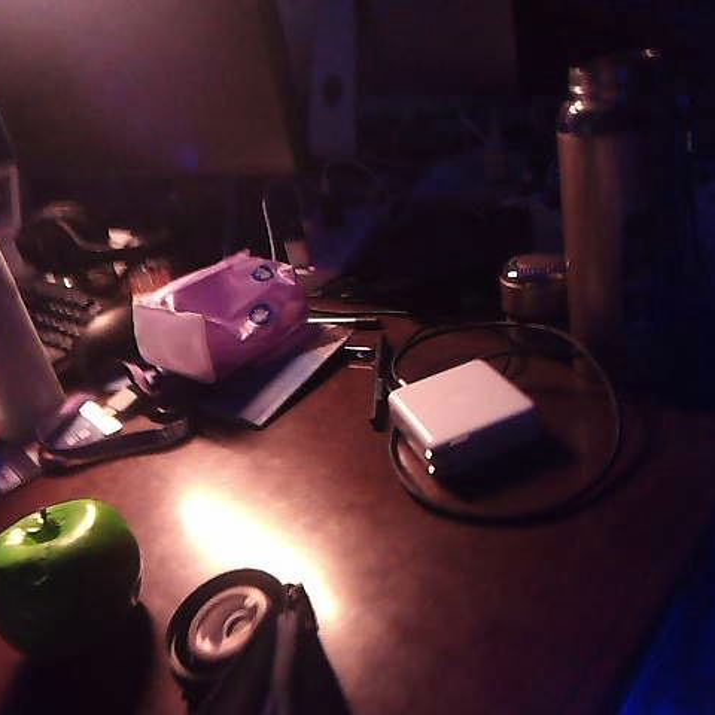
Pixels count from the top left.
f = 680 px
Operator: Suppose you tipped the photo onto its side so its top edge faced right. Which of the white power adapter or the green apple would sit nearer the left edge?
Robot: The green apple.
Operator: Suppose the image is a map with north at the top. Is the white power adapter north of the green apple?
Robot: Yes.
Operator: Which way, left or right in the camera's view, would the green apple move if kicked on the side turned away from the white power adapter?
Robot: Right.
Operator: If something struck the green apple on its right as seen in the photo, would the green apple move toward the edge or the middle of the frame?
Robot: The edge.
